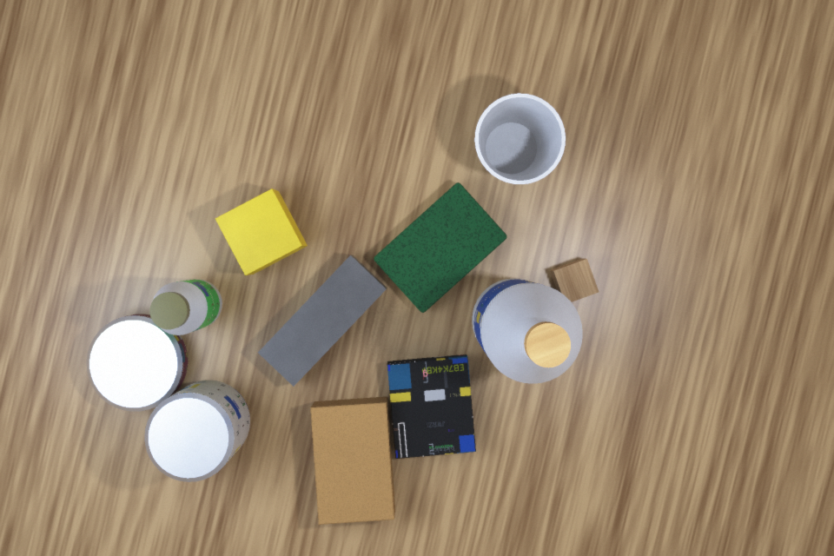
Input: What distance is there between the spot at (133, 101) and the block at (261, 232)? Use centimetres.
Output: 17.9
Input: What distance is there between the spot at (455, 387) and the cup at (519, 138)? Use centimetres.
Output: 23.1
Input: What distance is there between the can at (135, 363) and the spot at (606, 554)? Use centimetres.
Output: 45.8
Input: What distance is there between the spot at (774, 170) and the spot at (241, 542)? Use centimetres.
Output: 59.0
Input: What distance is there between the spot at (526, 210) and the spot at (527, 65)? Use centimetres.
Output: 13.1
Input: What's the camera depth reading for the block at (261, 232)? Use centimetres.
Output: 109.4
Input: From where this photo was taken, how far away is the cup at (519, 138)? Use centimetres.
Output: 114.3
Input: Is the can at (135, 363) more distant from the camera than 200 centimetres?
Output: Nope.
